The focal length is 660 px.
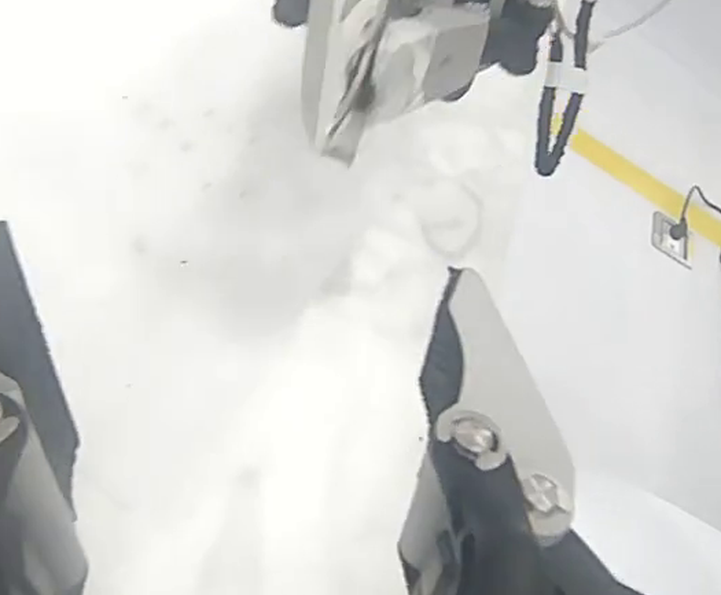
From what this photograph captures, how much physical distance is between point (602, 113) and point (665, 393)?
81.7 centimetres

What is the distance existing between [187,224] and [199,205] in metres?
0.01

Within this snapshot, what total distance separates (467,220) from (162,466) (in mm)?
241

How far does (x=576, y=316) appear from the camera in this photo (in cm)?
142.5

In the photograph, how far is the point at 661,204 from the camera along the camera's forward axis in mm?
1771

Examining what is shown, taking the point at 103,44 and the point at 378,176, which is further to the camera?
the point at 378,176

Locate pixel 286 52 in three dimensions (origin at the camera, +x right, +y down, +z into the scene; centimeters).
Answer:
(-4.5, -15.2, 40.1)

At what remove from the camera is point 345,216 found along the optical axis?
1.184 ft

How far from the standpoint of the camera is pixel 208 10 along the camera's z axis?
1.262 feet

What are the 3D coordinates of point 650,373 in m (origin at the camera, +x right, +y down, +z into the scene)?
(0.589, 0.154, 1.445)

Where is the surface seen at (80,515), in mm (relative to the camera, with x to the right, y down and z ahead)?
(-101, 80, 228)

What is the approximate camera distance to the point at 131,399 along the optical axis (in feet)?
0.84

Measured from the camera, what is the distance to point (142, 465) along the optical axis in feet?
0.81

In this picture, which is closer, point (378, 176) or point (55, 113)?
point (55, 113)

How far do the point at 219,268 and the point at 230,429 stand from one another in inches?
3.04

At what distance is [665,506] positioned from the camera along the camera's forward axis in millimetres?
838

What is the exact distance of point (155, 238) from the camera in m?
0.29

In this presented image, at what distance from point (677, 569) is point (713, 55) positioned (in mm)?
2167

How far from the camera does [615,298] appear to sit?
59.34 inches

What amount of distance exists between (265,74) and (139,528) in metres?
0.26
